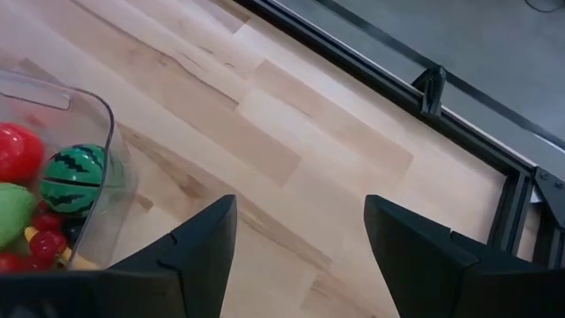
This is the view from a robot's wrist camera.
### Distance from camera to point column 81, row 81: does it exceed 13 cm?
yes

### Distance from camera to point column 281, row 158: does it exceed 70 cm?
no

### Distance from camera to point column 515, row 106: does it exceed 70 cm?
yes

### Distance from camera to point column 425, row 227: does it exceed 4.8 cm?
yes

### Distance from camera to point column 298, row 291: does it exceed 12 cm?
yes

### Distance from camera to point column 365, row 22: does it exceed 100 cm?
yes

